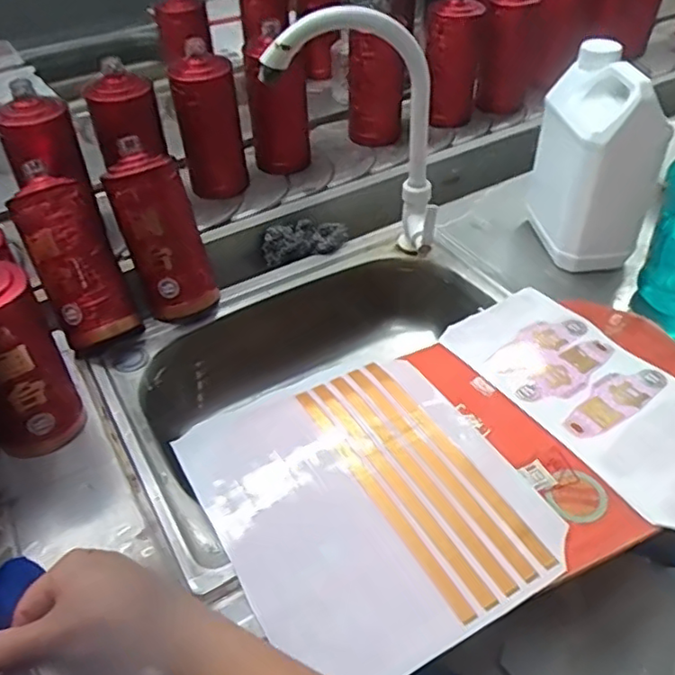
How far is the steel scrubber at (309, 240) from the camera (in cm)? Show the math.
Edge pixels: (261, 249), (347, 228)
True size ≈ 11.8 cm
Apparent size = √((347 − 261)² + (249 − 228)²) = 89 px
Focal length ≈ 630 px
Depth = focal length × true size ÷ apparent size = 630 × 11.8 ÷ 89 = 83.5 cm
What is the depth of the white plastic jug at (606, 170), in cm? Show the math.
Edge pixels: (621, 44), (561, 268)
True size ≈ 28.2 cm
Apparent size = √((621 − 561)² + (268 − 44)²) = 232 px
Depth = focal length × true size ÷ apparent size = 630 × 28.2 ÷ 232 = 76.6 cm
